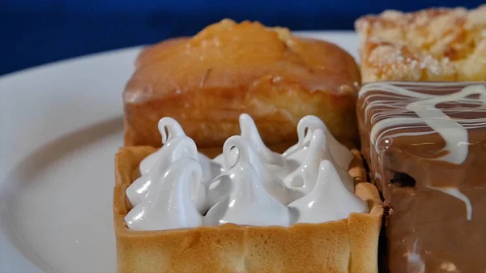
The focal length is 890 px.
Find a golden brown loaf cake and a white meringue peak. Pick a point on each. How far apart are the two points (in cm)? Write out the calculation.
Golden brown loaf cake: at (240, 86), depth ≈ 23.5 cm
White meringue peak: at (248, 202), depth ≈ 19.4 cm
Offset across the image ≈ 2.7 cm
Depth offset = 23.5 − 19.4 = 4.1 cm
Total distance = √(offset across the image² + depth offset²) = √(2.7² + 4.1²) = 4.9 cm
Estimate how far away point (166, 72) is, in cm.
24.5
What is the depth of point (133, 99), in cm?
23.8
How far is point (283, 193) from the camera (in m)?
0.203
